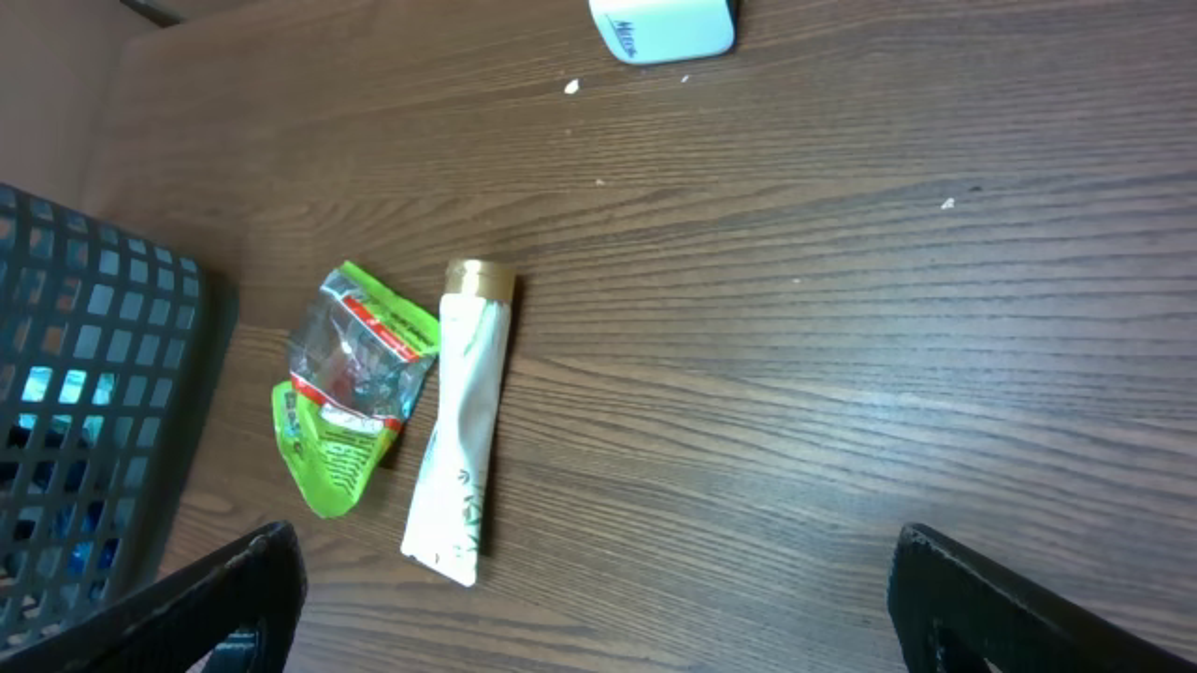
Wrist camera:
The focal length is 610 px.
The green packet has a depth from the camera of 45.9 cm.
The white tube has a depth from the camera of 40.1 cm.
The physical width of the green packet comes out to 10.0 cm.
From one end to the other, the green packet is roughly 15.2 cm.
